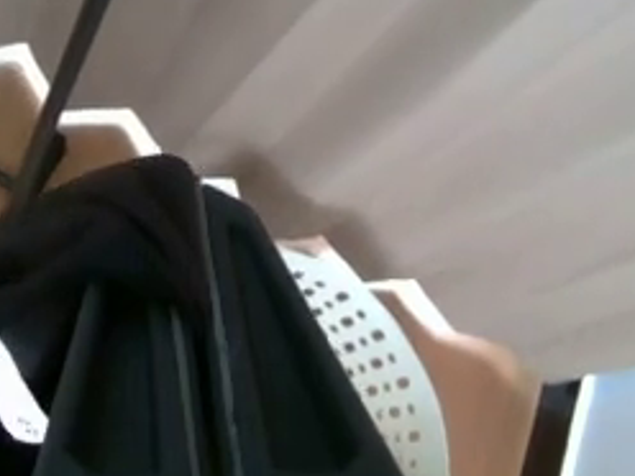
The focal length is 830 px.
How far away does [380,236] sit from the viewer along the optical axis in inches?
54.91

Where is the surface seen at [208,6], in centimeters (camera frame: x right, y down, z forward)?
(-14.7, -30.9, 110.9)

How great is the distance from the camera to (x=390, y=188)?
1.267m

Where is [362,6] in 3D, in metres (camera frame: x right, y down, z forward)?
(0.045, -0.261, 0.978)

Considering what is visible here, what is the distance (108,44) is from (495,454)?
0.992m

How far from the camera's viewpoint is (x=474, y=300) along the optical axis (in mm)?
1477

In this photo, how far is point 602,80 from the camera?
0.964 meters

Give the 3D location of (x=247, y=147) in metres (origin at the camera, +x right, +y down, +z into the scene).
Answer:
(-0.114, -0.141, 1.311)

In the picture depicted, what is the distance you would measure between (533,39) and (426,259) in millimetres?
549

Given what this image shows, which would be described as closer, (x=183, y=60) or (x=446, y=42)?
(x=446, y=42)

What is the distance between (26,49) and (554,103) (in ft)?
2.725

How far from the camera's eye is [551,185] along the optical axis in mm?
1148

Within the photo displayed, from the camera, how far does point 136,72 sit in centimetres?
128.2

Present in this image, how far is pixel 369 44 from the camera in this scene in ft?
3.467

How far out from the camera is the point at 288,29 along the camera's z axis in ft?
3.327

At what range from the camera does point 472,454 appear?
156.4 cm

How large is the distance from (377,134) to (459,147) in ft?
0.337

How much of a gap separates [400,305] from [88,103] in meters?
0.668

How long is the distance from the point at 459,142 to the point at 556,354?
22.99 inches
